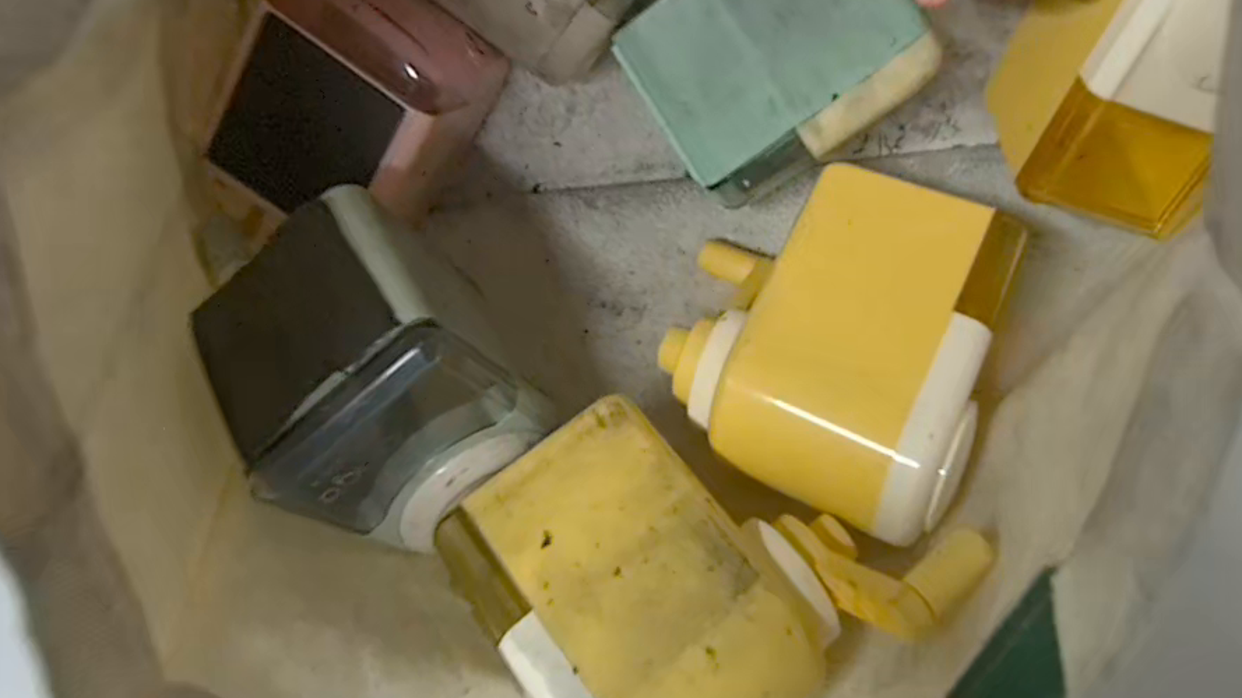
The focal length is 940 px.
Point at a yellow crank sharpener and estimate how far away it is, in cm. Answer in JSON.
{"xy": [822, 381], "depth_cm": 24.3}
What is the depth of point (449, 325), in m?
0.221
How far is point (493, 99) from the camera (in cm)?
31.4
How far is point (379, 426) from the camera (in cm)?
21.5
